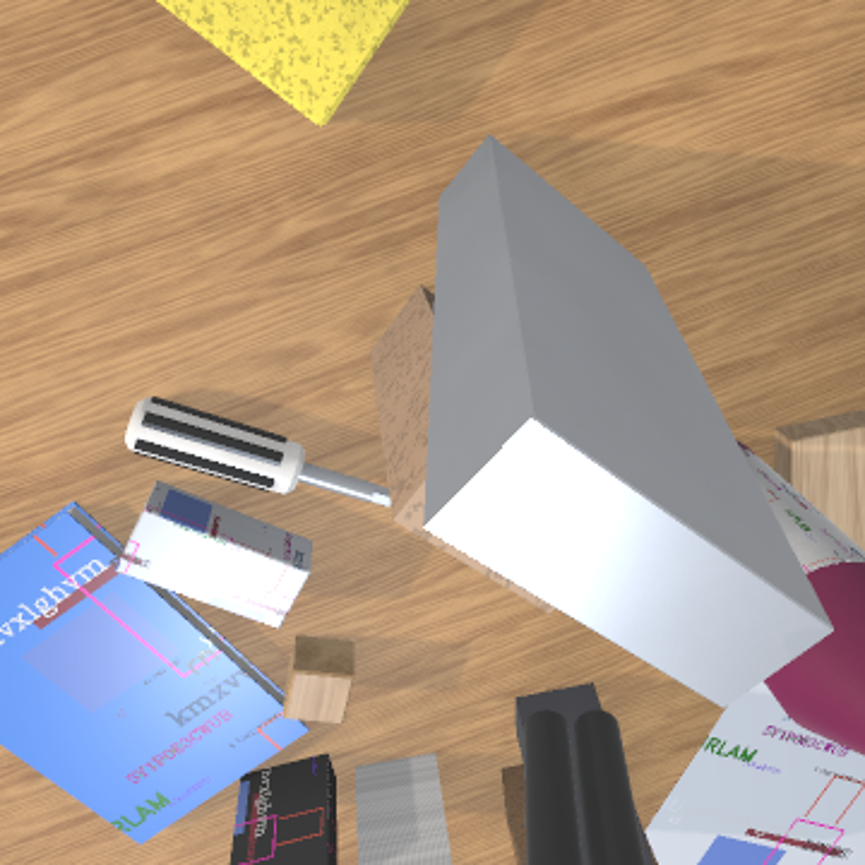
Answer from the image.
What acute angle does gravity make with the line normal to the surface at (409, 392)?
90 degrees
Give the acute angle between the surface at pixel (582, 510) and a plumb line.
78 degrees
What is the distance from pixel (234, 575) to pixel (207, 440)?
2.6 inches
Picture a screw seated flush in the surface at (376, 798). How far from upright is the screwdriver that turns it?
90 degrees
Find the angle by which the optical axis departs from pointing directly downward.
24 degrees
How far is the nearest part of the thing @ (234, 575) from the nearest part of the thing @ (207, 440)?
0.7 inches
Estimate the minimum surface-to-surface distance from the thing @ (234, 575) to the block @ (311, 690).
1.0 inches
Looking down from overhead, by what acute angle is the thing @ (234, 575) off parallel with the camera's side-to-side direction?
29 degrees
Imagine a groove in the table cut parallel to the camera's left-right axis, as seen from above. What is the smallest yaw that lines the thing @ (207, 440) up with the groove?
22 degrees
